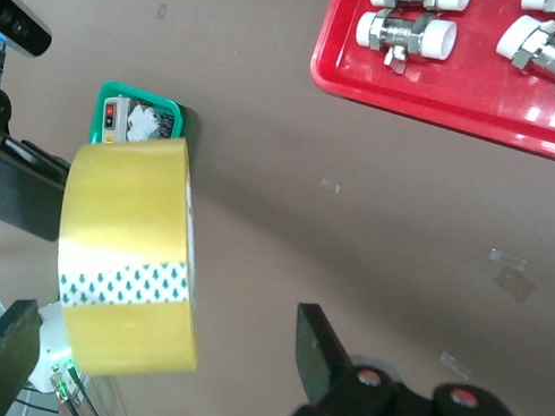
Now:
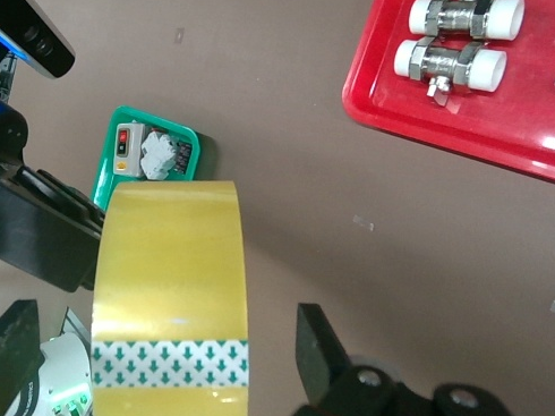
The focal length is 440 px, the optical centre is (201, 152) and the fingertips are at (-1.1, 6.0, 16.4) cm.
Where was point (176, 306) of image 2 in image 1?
[127, 238]
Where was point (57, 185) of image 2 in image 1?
[38, 152]
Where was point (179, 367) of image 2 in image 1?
[131, 287]
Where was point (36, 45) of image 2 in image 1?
[12, 27]
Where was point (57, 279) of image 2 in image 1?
[38, 229]
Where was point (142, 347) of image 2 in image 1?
[100, 272]
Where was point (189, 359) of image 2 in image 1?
[139, 280]
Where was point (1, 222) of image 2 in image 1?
out of view
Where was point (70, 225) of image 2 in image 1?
[48, 183]
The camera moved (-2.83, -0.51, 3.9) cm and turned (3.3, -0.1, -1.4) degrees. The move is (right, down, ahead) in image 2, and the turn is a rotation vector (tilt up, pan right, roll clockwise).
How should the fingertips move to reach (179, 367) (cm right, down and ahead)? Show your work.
In image 1: (131, 287)
Lens distortion: small
With the camera's turn undone = (131, 287) rotated by (-3.3, 0.1, 1.4) degrees = (127, 313)
Shift in y = 313 − 367 = -54 px
Pixels from centre = 313 − 152 = 161 px
Depth = (focal length × move down − pixels from centre × move ahead) / shift = (440 × (-0.51) − 161 × 3.9) / (-54) = (-224.4 − 627.9) / (-54) = -852.3 / (-54) = 15.8 cm
Right of the camera = (x − centre x) × depth / focal length = (179 − 201) × 15.8 / 440 = -0.8 cm
Down from the camera = (y − centre y) × depth / focal length = (367 − 152) × 15.8 / 440 = 7.7 cm
From the fingertips = (right, down, depth) − fingertips = (-0.8, 7.7, 15.8) − (-1.1, 6.0, 16.4) = (0.3, 1.7, -0.6) cm
Is that point where the fingertips would close? maybe
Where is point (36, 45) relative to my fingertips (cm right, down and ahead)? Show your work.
In image 1: (12, 27)
Lens distortion: small
With the camera's turn undone = (12, 27) rotated by (-3.3, 0.1, 1.4) degrees = (18, 50)
Shift in x = 18 − 36 = -18 px
Pixels from centre = 18 − 201 = -183 px
Depth = (focal length × move right − pixels from centre × move ahead) / shift = (440 × (-2.83) − (-183) × 3.9) / (-18) = (-1245.2 − (-713.7)) / (-18) = -531.5 / (-18) = 29.5 cm
Right of the camera = (x − centre x) × depth / focal length = (36 − 201) × 29.5 / 440 = -11.1 cm
Down from the camera = (y − centre y) × depth / focal length = (45 − 152) × 29.5 / 440 = -7.2 cm
From the fingertips = (right, down, depth) − fingertips = (-11.1, -7.2, 29.5) − (-1.1, 6.0, 16.4) = (-10.0, -13.2, 13.1) cm
Is that point where the fingertips would close? no
